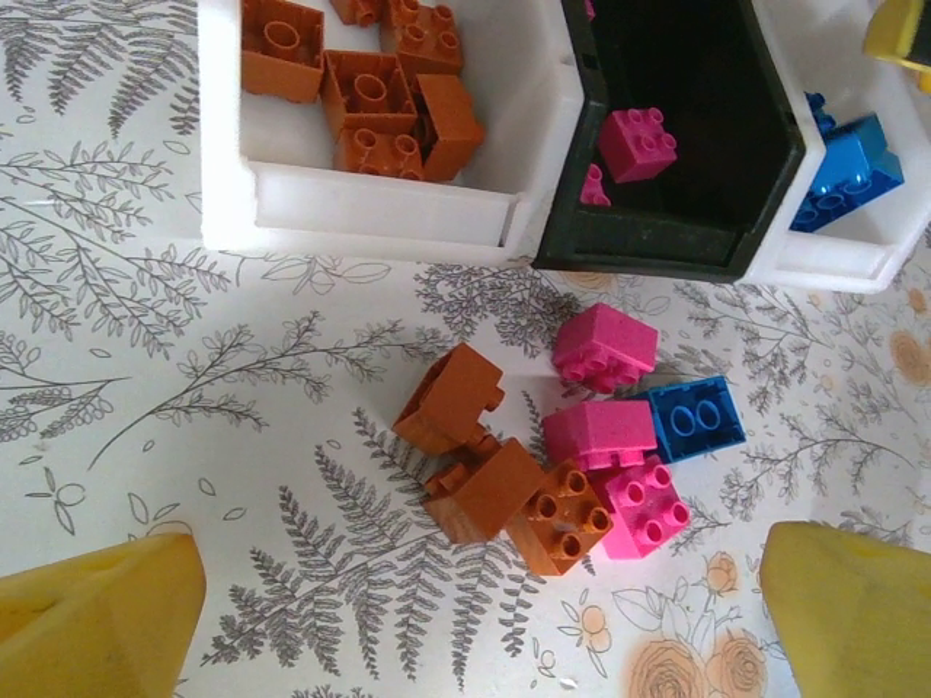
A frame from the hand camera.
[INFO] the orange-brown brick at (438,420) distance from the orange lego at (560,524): 2.5in.
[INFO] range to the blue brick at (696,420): 9.7in.
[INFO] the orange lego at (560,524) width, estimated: 1.4in.
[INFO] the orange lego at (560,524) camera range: 8.1in.
